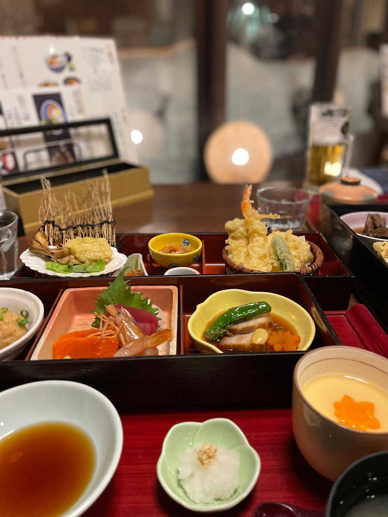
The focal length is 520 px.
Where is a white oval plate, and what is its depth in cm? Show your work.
Position in the image: (41, 260)
Opposite edges: (20, 259), (121, 265)
Size in the image = √((121 − 20)² + (265 − 259)²) = 101 px
Physical size ≈ 11.8 cm
Distance = focal length × physical size ÷ size in the image = 520 × 11.8 ÷ 101 = 60.8 cm
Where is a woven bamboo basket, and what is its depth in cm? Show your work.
Position in the image: (302, 271)
Opposite edges: (225, 265), (323, 261)
Size in the image = √((323 − 225)² + (265 − 261)²) = 98 px
Physical size ≈ 11.0 cm
Distance = focal length × physical size ÷ size in the image = 520 × 11.0 ÷ 98 = 58.4 cm
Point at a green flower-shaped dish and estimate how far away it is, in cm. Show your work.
Position in the image: (215, 438)
Opposite edges: (159, 457), (260, 462)
Size in the image = √((260 − 159)² + (462 − 457)²) = 101 px
Physical size ≈ 8.0 cm
Distance = focal length × physical size ÷ size in the image = 520 × 8.0 ÷ 101 = 41.2 cm
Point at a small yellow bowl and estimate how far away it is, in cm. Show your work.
Position in the image: (244, 298)
Opposite edges: (190, 317), (310, 316)
Size in the image = √((310 − 190)² + (317 − 316)²) = 120 px
Physical size ≈ 12.3 cm
Distance = focal length × physical size ÷ size in the image = 520 × 12.3 ÷ 120 = 53.3 cm
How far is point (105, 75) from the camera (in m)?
1.034
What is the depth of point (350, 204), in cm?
73.1
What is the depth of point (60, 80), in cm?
97.6
